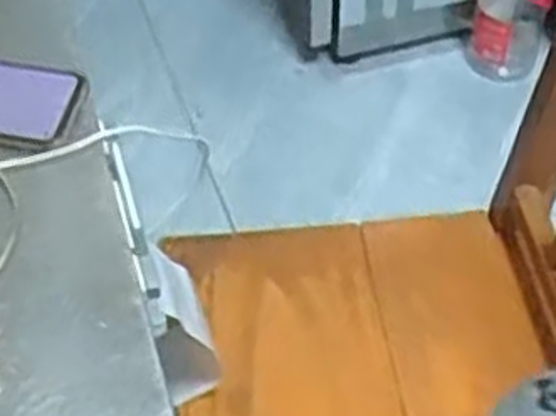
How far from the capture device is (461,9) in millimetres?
1966

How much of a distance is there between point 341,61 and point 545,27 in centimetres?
34.3

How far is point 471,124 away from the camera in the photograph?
1.99 metres

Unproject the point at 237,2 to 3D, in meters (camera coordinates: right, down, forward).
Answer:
(-0.076, -0.387, 2.171)

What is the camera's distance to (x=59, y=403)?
731 mm

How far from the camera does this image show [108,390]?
28.92 inches

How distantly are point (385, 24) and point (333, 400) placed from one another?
102.2 centimetres

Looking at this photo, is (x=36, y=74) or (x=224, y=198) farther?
(x=224, y=198)

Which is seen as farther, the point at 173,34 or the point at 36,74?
the point at 173,34

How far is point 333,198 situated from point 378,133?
0.14 metres

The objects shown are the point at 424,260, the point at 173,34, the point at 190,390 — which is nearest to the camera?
the point at 190,390

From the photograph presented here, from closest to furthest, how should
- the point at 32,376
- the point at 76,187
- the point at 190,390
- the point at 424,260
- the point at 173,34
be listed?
the point at 32,376 → the point at 76,187 → the point at 190,390 → the point at 424,260 → the point at 173,34

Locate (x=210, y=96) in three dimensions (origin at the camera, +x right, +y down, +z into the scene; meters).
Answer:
(-0.116, -0.193, 1.998)

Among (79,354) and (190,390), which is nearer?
(79,354)

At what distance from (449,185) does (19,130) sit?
120.9 centimetres

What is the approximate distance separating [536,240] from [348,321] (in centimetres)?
19.7

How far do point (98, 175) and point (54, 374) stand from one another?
165 mm

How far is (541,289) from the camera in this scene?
1103 mm

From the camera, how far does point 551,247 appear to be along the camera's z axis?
1081mm

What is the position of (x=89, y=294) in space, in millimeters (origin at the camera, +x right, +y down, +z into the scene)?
(-127, 59, 779)

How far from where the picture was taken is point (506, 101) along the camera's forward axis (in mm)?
2003

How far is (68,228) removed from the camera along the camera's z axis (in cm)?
81.2

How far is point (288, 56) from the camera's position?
204.1 centimetres
